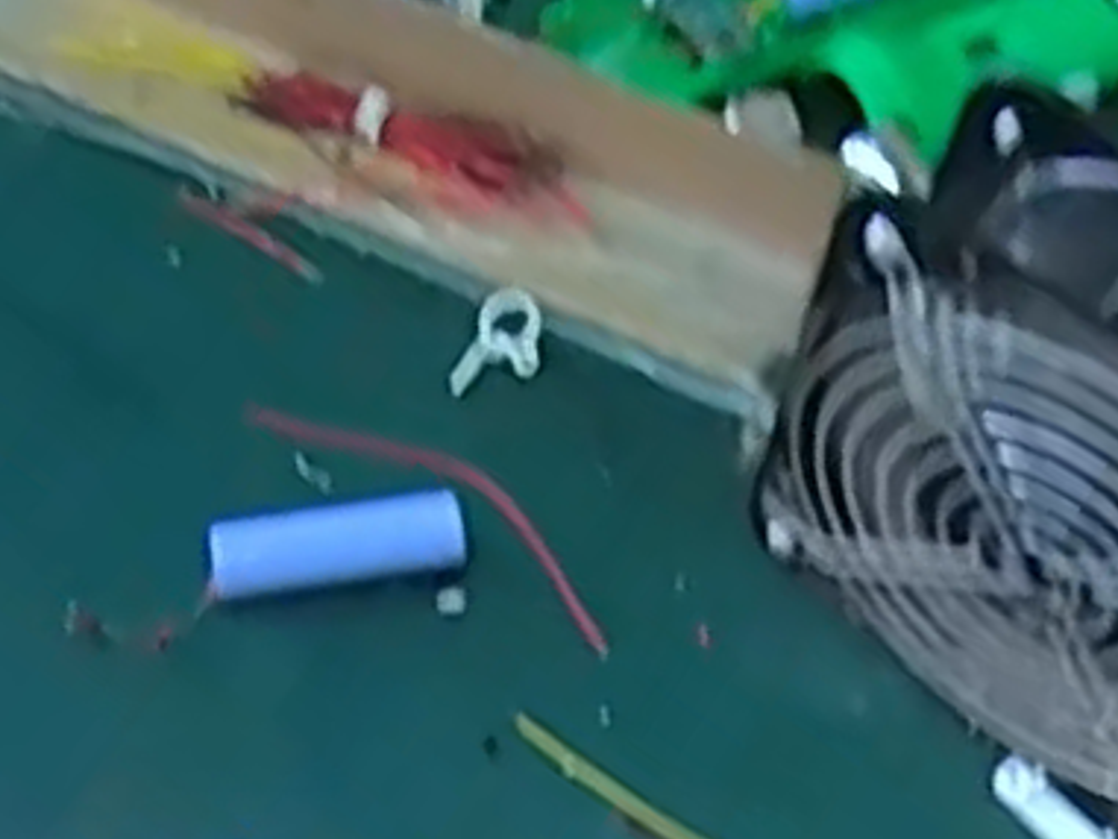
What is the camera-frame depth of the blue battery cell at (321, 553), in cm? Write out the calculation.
Edges: (207, 564), (467, 530)
Actual span across the view ≈ 6.8 cm
Span in pixels = √((467 - 207)² + (564 - 530)²) = 262 px
Focal length ≈ 1930 px
Depth = focal length × actual span / span in pixels = 1930 × 6.8 / 262 = 50.1 cm
